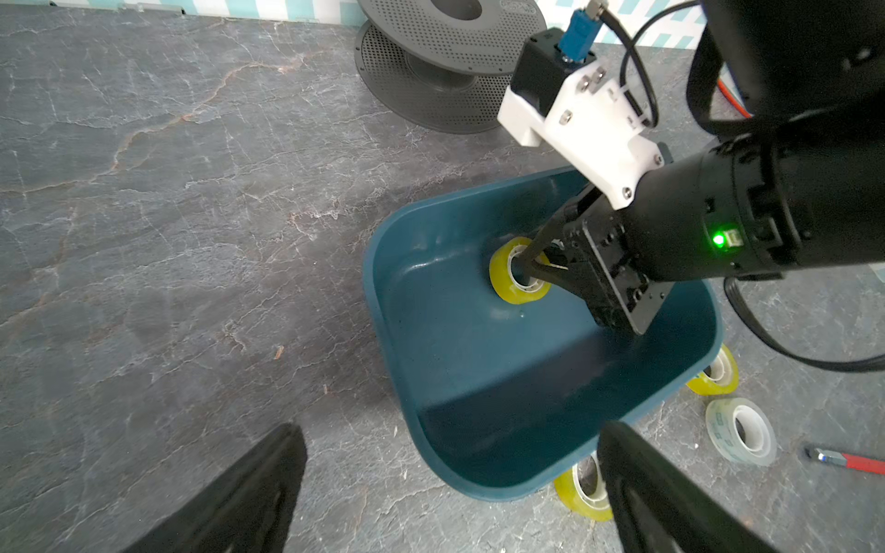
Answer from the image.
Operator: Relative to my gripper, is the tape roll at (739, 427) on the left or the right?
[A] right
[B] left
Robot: [A] right
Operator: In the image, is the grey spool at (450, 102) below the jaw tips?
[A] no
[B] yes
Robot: [A] no
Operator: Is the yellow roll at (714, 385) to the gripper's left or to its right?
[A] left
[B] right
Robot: [B] right
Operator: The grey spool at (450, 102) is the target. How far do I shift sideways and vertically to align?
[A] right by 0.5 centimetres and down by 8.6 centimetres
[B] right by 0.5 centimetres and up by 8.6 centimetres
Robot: [B] right by 0.5 centimetres and up by 8.6 centimetres
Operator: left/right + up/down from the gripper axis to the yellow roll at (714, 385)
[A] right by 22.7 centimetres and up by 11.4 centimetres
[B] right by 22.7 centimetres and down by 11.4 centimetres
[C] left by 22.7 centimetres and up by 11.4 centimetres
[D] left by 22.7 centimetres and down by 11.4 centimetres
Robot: [B] right by 22.7 centimetres and down by 11.4 centimetres
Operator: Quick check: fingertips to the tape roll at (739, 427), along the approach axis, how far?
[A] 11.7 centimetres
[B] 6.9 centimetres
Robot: [A] 11.7 centimetres
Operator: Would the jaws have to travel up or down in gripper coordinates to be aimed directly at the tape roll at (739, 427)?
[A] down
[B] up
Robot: [A] down
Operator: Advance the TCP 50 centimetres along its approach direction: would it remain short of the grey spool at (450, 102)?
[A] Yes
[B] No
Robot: [B] No
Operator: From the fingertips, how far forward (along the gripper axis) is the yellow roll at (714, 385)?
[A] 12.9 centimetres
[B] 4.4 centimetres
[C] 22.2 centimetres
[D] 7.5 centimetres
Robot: [A] 12.9 centimetres
